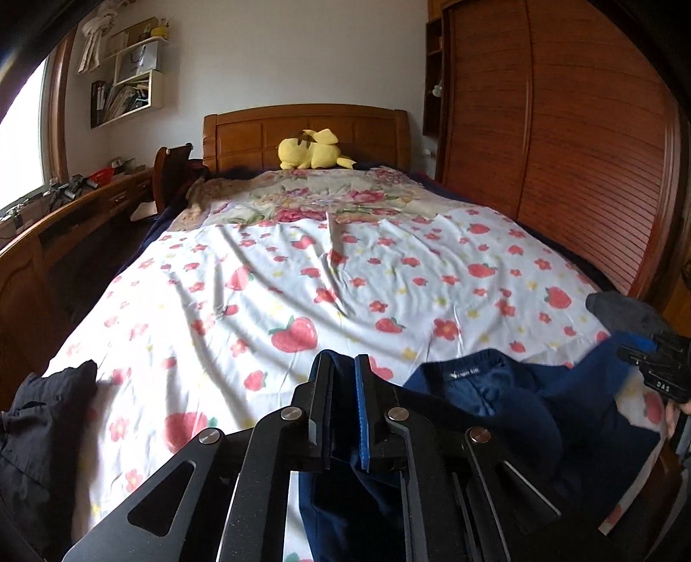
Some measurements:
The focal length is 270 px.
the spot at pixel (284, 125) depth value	1.5 metres
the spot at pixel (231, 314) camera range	0.4 metres
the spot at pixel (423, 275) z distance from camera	0.5 metres
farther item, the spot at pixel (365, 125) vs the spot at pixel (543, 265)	the spot at pixel (365, 125)
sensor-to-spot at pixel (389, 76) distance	1.4 metres
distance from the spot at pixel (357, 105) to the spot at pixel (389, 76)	0.4 metres
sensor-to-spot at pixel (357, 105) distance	1.5 metres
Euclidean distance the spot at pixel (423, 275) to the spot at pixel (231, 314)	0.4 metres
